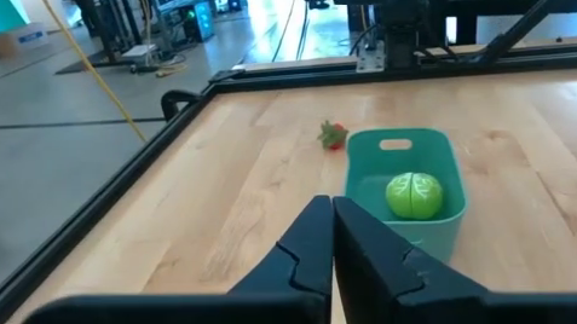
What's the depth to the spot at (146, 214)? That's 463mm.
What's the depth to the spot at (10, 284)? That's 373mm.
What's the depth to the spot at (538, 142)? That's 457mm.
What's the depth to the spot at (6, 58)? That's 5509mm.
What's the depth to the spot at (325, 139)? That's 516mm.
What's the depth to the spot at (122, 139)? That's 2713mm.
